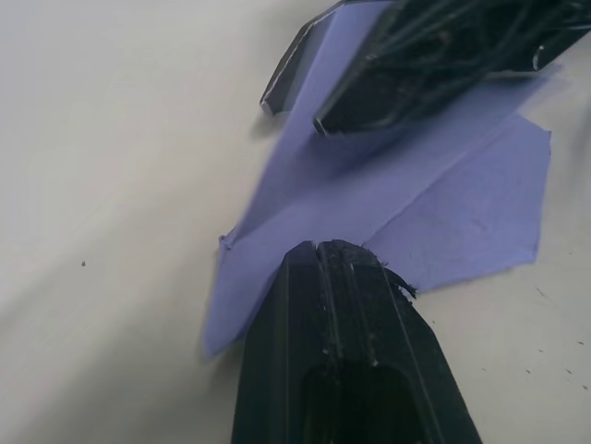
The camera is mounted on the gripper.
Q: What is the depth value of the surface at (283, 192)? Answer in inches. Number only.
A: 3.9
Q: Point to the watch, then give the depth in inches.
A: Not found
Q: Where in the image can you see the sheet?
A: (434, 199)
Q: Estimate the camera's range to the surface at (497, 258). Answer in inches. Number only.
A: 4.1
